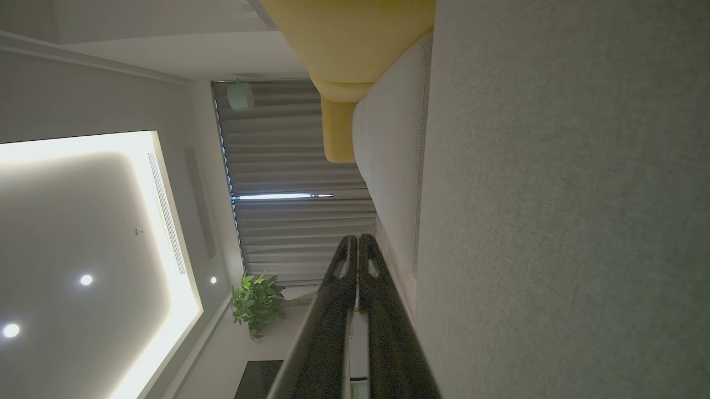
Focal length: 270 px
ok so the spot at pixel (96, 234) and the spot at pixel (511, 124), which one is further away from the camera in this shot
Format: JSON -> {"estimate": "spot at pixel (96, 234)"}
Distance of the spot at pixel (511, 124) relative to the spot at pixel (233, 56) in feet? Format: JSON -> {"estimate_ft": 8.3}
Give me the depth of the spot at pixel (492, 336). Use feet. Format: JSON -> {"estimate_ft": 0.7}
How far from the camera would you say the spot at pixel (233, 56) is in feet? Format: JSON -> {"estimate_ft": 6.9}
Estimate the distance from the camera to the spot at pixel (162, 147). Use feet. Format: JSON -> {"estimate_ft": 9.3}
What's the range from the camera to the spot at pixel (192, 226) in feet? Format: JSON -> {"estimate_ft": 11.2}
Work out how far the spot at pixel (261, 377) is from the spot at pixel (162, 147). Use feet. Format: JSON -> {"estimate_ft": 8.6}
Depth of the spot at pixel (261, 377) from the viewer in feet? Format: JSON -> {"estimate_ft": 9.1}
